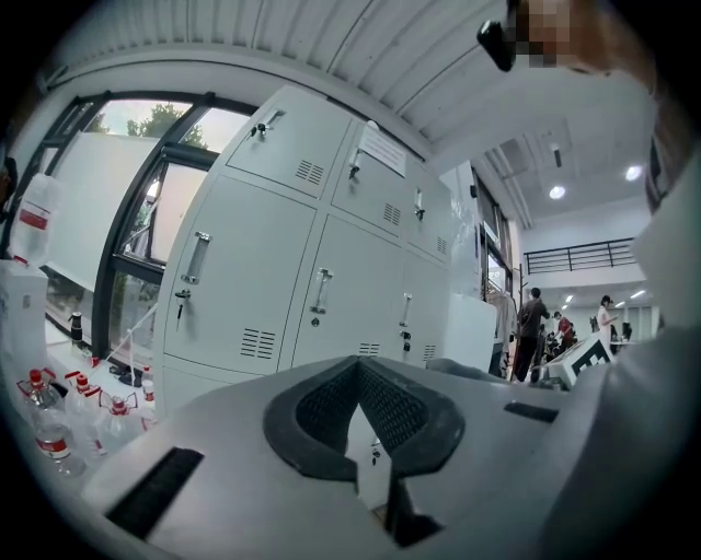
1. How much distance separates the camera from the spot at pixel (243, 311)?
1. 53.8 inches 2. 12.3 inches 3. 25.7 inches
2
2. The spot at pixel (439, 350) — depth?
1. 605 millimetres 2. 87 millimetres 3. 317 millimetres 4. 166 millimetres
1
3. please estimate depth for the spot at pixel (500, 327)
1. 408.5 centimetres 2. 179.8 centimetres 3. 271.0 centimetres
2
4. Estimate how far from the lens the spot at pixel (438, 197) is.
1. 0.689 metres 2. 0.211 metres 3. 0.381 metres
1
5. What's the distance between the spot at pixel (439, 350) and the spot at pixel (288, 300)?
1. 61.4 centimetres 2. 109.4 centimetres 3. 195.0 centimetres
1
